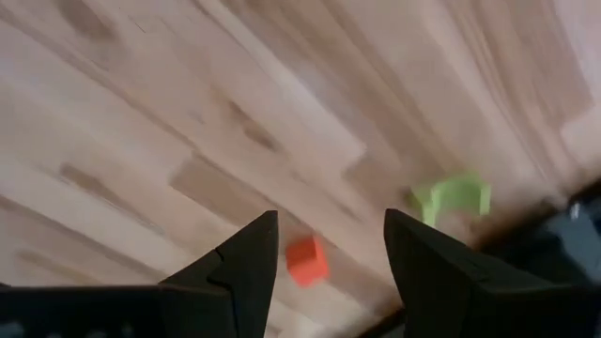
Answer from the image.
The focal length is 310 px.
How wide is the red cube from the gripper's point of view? about 3.4cm
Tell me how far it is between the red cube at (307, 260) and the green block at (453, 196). about 15.0cm
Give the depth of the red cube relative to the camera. about 27.0cm
